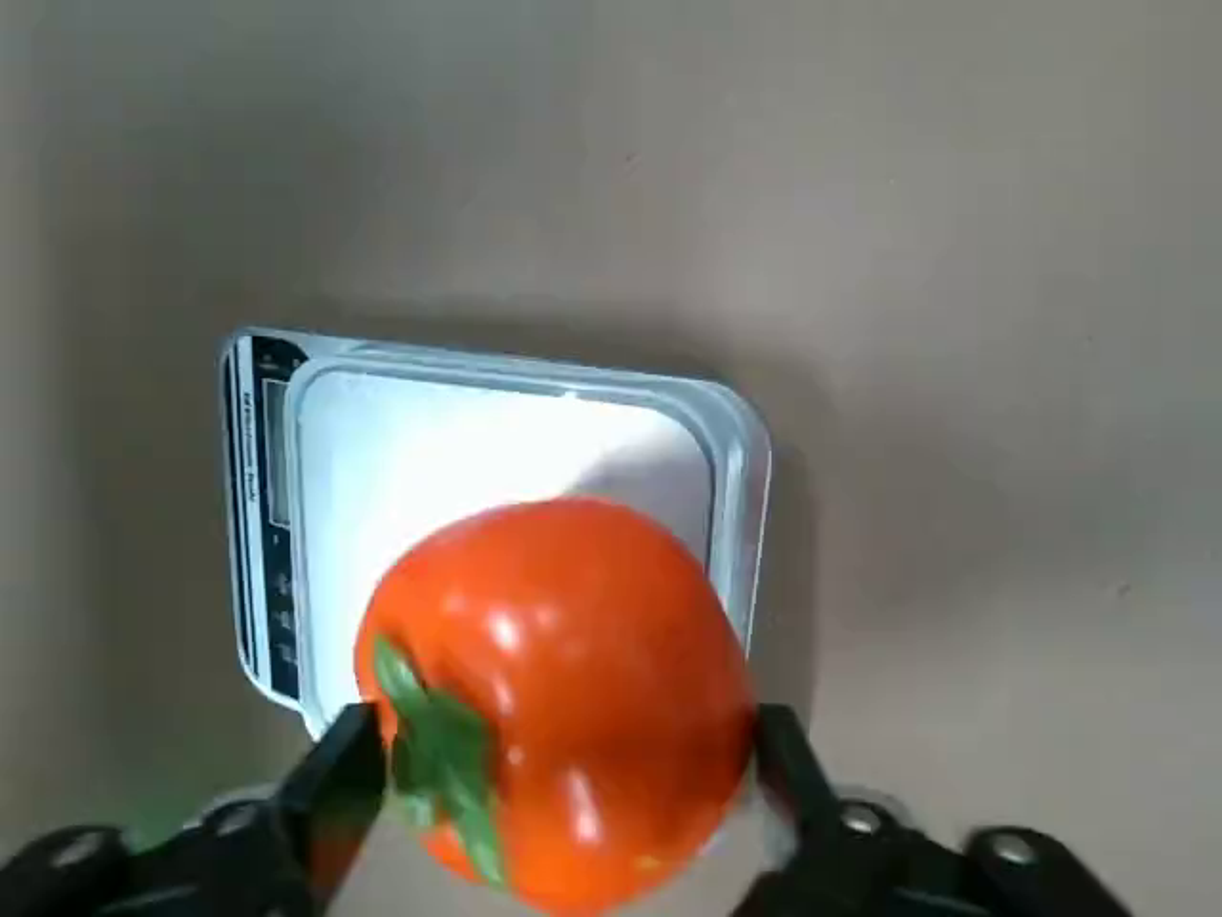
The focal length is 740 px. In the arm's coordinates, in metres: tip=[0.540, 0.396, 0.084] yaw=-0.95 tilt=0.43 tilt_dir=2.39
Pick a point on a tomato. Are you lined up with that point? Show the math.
Tomato: at (562, 616)
Going straight down, the gripper lands at: (573, 720)
Error right in the picture ≈ 0.009 m
Error up in the picture ≈ 0.034 m
Picture right, in the arm's axes = (cos(yaw), sin(yaw)) = (cos(-0.95), sin(-0.95)) = (0.582, -0.813)
Picture up, in the arm's axes = (-sin(yaw), cos(yaw)) = (0.813, 0.582)
Move = error right × picture right + error up × picture up = 0.009 × (0.582, -0.813) + 0.034 × (0.813, 0.582) = (0.033, 0.012) m
New position = tip + move = (0.540, 0.396) + (0.033, 0.012) = (0.573, 0.408) m
Length of the move = √(0.033² + 0.012²) = 0.035 m
Lined up (within 0.02 m)? 0.035 ≥ 0.02, so no
